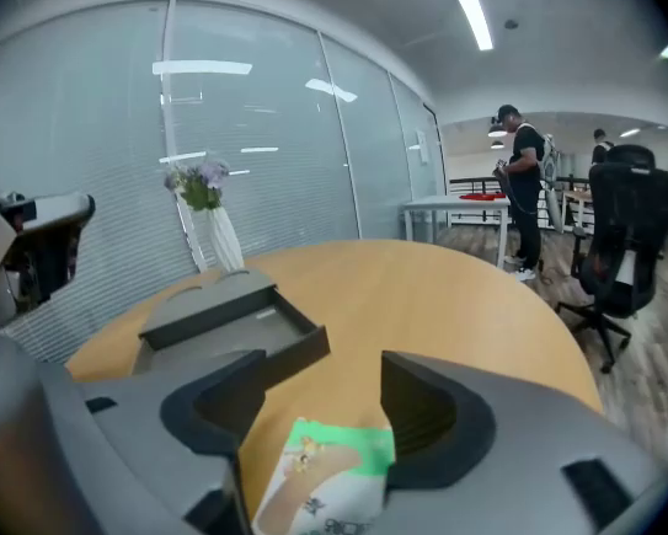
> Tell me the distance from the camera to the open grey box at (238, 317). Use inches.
It's 10.7 inches away.
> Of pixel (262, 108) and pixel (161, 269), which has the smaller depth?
Looks like pixel (161, 269).
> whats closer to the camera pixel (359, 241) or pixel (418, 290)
It's pixel (418, 290).
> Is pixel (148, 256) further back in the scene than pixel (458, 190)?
No.
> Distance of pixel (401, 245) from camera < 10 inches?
No.
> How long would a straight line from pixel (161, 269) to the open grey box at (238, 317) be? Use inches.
Best guess: 23.9 inches.
